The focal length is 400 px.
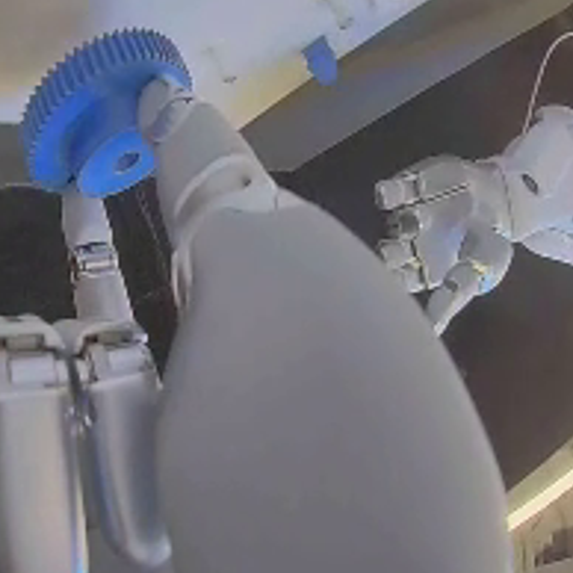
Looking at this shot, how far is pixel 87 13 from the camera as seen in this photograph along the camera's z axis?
0.425 ft

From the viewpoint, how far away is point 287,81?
32.5 cm

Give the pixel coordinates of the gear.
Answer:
(98, 107)

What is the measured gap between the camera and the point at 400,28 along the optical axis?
327mm

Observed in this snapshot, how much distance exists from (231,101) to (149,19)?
0.148 metres

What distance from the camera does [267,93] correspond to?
1.072 ft

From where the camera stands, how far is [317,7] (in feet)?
0.744

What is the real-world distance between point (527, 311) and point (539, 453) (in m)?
0.464

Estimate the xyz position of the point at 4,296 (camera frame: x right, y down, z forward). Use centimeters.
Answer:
(-51.4, 1.8, 61.0)

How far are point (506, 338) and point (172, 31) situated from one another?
1286 millimetres

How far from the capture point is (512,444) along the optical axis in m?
1.274

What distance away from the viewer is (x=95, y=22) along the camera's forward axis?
137mm

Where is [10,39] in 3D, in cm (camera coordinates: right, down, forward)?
(-10.1, -7.7, 11.5)

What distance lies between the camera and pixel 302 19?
0.232m
